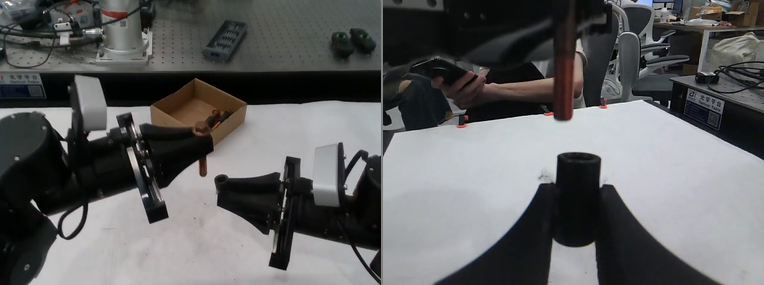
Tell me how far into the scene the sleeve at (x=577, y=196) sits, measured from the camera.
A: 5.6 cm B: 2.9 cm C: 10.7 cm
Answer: C
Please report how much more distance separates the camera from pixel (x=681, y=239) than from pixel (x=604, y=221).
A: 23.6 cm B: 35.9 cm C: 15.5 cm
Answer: A
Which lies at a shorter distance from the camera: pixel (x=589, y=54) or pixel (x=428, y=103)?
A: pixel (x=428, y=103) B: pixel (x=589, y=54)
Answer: B
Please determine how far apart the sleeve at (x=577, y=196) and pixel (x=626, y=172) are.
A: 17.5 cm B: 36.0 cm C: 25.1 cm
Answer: B
